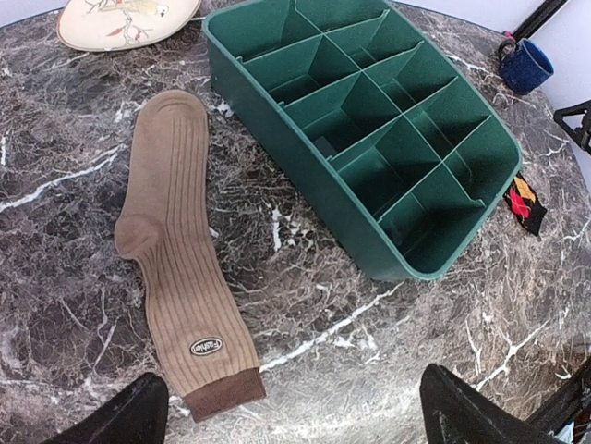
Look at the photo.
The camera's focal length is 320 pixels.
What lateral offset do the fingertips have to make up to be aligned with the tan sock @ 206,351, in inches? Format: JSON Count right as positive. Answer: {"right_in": -2.8}
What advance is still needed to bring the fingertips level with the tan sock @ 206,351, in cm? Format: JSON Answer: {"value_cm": 11.5}
